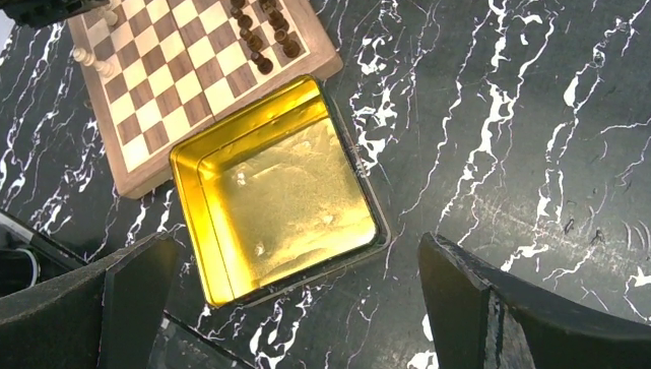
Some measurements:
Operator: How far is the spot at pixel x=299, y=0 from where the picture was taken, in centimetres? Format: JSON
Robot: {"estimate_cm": 45.8}
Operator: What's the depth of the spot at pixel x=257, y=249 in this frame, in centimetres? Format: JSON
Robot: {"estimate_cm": 44.2}
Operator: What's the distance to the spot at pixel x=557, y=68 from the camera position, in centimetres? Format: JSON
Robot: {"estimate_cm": 38.4}
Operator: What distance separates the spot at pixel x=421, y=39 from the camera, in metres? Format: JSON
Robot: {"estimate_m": 0.432}
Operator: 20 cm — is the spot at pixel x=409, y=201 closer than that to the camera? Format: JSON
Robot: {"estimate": false}
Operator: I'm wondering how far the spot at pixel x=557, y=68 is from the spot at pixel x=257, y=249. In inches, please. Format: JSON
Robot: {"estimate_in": 12.6}
